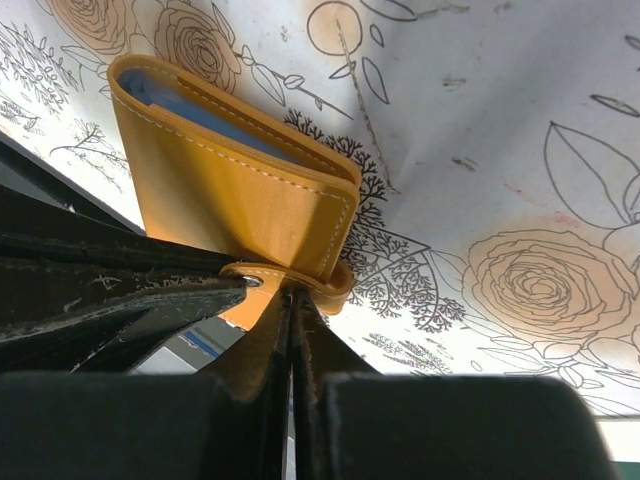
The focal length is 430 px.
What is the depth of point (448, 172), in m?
0.096
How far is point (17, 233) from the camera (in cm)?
9.3
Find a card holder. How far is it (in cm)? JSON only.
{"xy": [247, 190], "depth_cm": 11.4}
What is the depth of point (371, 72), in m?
0.090
